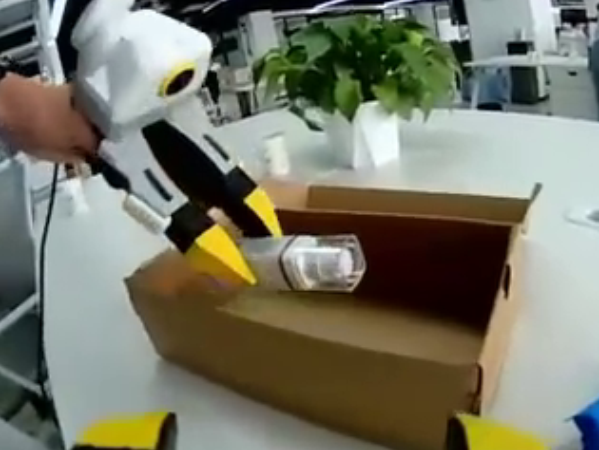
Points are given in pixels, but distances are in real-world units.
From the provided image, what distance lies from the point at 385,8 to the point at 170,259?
6265 millimetres

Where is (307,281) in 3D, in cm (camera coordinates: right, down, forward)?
(0.4, 3.3, 23.3)

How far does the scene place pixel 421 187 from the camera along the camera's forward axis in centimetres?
61.3

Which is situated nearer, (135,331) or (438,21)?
(135,331)

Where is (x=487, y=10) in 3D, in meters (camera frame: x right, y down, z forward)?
(2.616, -3.044, 4.607)

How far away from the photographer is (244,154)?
3.607 feet

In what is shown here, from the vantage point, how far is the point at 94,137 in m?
0.229

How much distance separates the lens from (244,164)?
100.9 cm

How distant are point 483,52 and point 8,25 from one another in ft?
18.321

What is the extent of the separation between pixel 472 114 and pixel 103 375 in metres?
1.097

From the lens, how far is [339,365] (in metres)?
0.216

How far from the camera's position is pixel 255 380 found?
0.935 feet

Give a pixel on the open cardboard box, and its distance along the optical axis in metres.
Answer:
(341, 352), 0.210 metres

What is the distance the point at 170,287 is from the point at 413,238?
22.6cm

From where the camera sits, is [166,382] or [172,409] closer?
[172,409]

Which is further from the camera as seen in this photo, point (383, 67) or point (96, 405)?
point (383, 67)

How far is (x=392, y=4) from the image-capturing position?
5439 millimetres

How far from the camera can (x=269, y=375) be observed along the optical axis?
26.9cm
